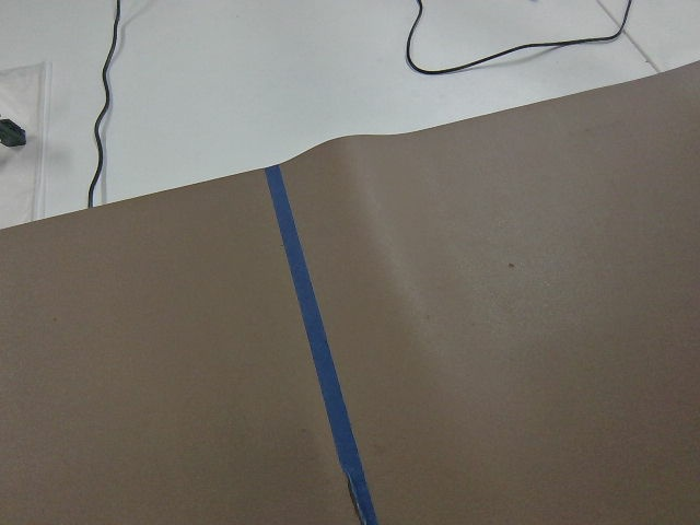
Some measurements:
- how much farther point (x=585, y=146) is than point (x=598, y=457): 0.096 m.
- nearer to lens (point (x=115, y=114) / point (x=128, y=338)): Point (x=128, y=338).
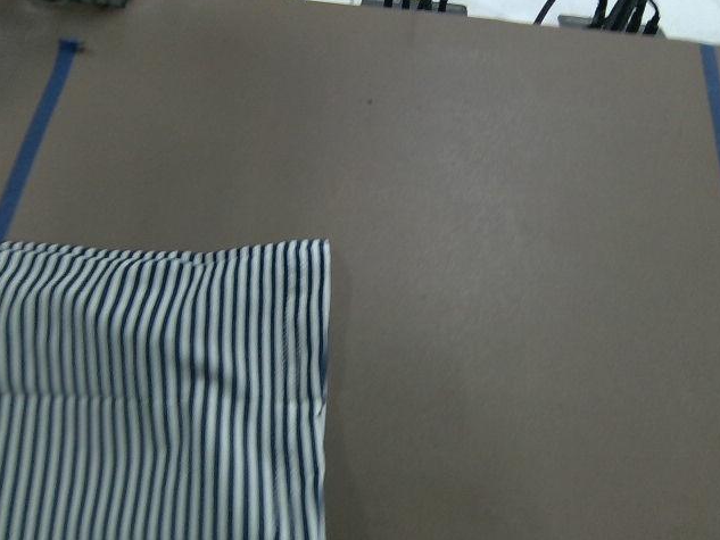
- how much farther point (x=336, y=14) is than point (x=466, y=410): 0.091 m.
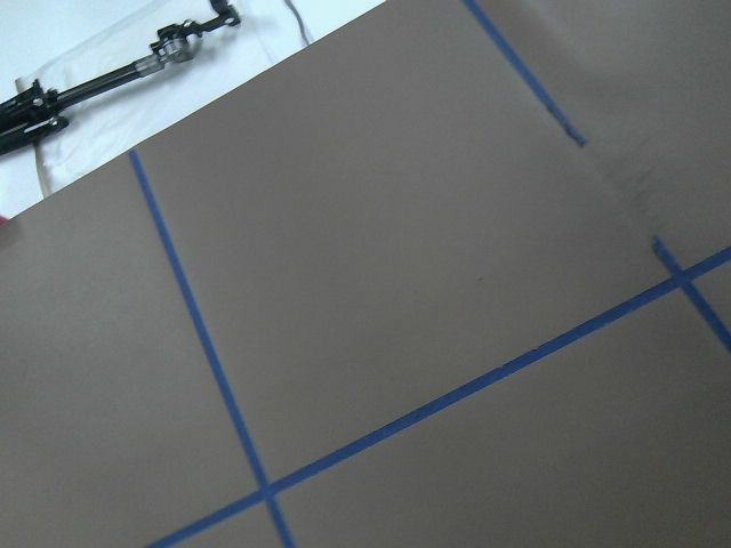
- how much farther point (x=238, y=61) is than point (x=198, y=280): 0.188 m.
